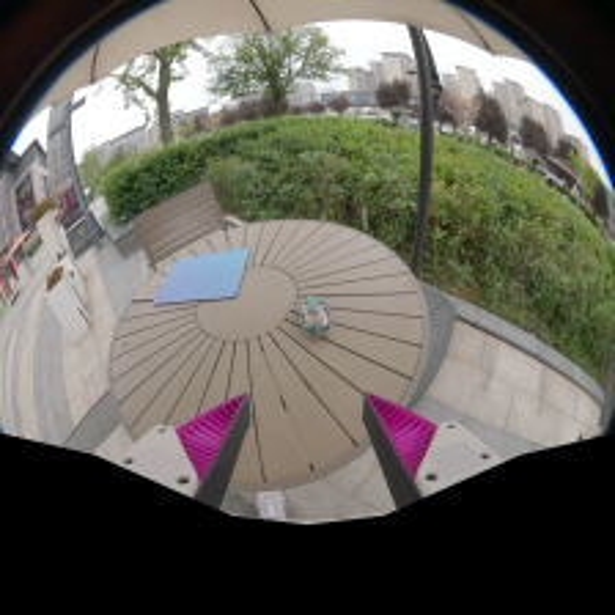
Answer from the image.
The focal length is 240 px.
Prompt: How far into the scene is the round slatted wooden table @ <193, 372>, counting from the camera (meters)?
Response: 0.402 m.

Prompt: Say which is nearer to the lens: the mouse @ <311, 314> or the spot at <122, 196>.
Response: The mouse @ <311, 314>.

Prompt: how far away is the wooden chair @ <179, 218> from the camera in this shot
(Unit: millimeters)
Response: 1067 mm.

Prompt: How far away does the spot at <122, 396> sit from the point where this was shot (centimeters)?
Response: 35.5 cm.

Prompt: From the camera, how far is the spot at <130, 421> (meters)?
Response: 0.318 m.

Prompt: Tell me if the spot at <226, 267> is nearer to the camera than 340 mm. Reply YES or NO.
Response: NO.

